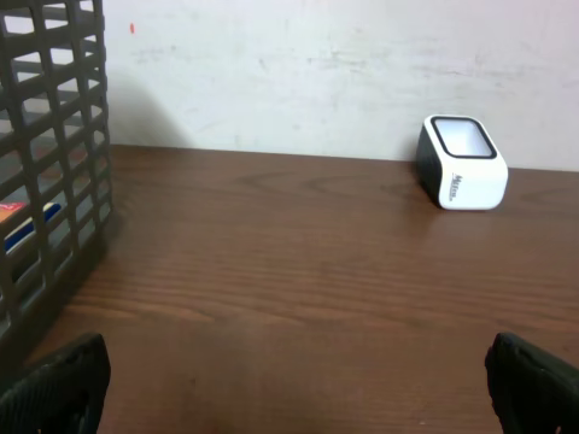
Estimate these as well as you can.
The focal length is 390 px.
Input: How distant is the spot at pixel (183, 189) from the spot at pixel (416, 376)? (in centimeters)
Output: 34.6 cm
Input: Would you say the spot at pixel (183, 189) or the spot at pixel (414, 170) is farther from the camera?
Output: the spot at pixel (414, 170)
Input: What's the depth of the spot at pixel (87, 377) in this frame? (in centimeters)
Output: 9.0 cm
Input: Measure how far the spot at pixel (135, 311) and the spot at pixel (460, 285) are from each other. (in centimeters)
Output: 29.5 cm
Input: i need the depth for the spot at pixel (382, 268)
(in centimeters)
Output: 38.8 cm
